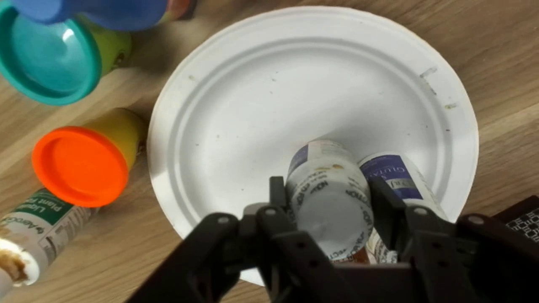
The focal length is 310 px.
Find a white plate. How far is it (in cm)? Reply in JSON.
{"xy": [309, 74], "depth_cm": 19.5}
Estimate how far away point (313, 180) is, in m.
0.142
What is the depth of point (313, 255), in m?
0.092
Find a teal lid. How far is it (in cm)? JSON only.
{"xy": [49, 53], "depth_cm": 15.1}
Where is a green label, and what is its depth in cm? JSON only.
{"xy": [44, 205], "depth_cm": 20.5}
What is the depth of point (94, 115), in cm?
21.9
